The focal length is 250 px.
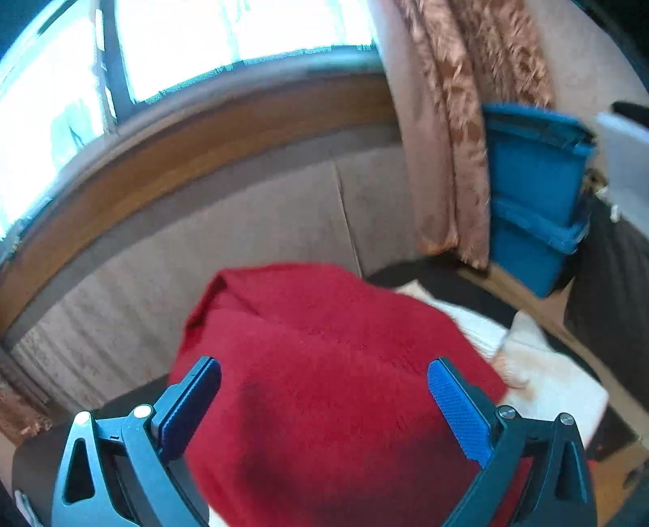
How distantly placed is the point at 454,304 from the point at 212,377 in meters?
0.47

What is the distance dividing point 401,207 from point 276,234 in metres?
0.32

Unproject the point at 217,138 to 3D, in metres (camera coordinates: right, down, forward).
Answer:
(-0.188, -0.253, 0.355)

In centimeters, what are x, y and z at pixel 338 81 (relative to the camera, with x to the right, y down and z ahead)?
(2.8, -39.9, 37.5)

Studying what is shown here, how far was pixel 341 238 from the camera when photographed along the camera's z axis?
1.837 ft

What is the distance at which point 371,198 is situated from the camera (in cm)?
54.1

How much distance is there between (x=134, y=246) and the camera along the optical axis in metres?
0.38

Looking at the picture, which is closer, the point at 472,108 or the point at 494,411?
the point at 494,411

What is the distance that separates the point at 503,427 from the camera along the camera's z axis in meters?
0.06

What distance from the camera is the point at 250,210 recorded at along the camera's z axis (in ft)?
1.47

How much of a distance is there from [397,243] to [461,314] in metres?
0.28

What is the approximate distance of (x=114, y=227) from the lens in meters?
0.34

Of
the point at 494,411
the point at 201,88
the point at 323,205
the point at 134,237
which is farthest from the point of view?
the point at 323,205

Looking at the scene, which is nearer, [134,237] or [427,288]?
[134,237]

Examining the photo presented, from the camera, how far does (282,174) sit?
1.444ft

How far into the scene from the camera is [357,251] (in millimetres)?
594

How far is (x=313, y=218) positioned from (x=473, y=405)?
48.1cm
